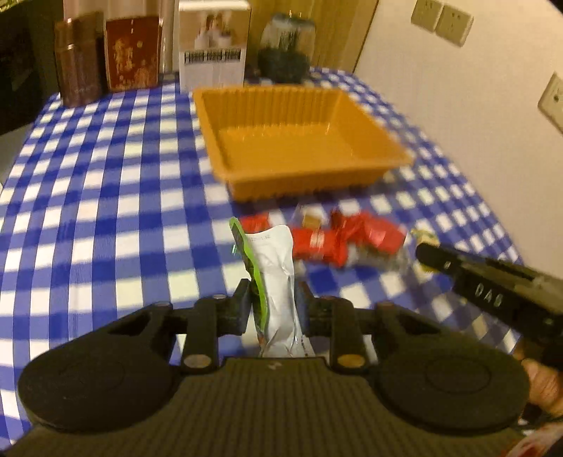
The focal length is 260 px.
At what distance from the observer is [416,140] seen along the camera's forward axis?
1.659 feet

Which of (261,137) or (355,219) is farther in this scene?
(261,137)

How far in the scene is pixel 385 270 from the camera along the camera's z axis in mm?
283

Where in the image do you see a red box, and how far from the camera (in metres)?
[131, 53], 0.372 metres

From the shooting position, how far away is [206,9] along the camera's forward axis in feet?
1.104

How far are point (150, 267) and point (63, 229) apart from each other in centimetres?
12.9

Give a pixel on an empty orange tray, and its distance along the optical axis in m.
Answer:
(299, 183), 0.307 m

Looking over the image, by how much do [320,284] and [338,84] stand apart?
570mm

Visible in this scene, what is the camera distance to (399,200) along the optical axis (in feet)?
1.201

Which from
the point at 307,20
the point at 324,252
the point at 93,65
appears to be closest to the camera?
the point at 324,252

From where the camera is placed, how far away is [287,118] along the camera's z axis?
425 mm

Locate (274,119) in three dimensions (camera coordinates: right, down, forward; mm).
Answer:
(1, -172, 419)

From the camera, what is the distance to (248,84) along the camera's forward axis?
1.689 feet

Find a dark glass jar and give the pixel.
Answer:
(285,45)

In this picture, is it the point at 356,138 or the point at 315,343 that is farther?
the point at 356,138

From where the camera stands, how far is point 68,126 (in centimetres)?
34.4

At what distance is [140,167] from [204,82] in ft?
0.834

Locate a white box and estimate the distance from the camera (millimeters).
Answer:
(213, 45), 402 millimeters

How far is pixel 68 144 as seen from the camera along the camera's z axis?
12.52 inches

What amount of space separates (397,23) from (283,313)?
2.462ft

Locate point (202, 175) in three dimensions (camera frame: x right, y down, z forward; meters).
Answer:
(-0.094, -0.061, 0.329)
